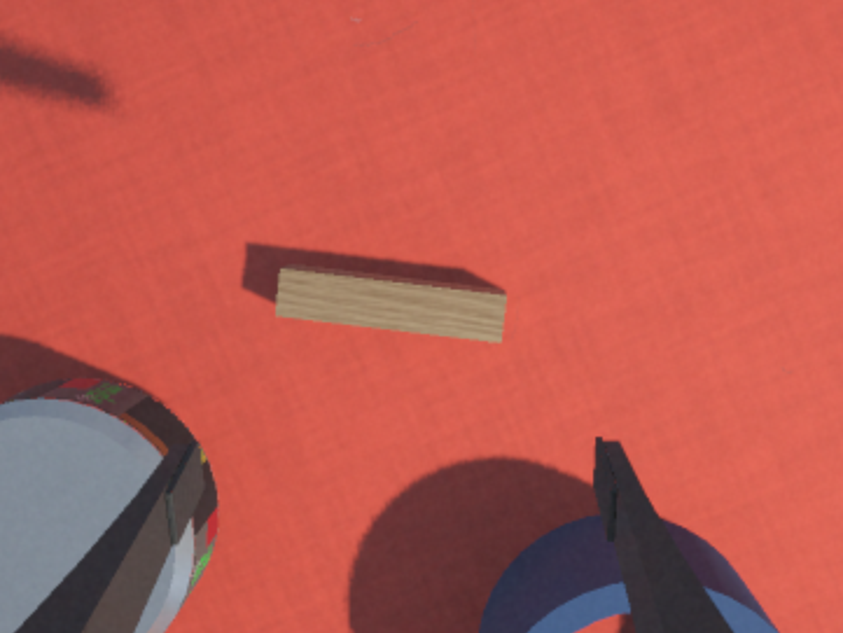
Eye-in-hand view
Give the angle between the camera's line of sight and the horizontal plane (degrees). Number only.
81
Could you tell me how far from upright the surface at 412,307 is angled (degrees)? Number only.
90
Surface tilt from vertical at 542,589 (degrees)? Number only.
0
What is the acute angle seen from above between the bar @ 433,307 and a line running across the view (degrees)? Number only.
7
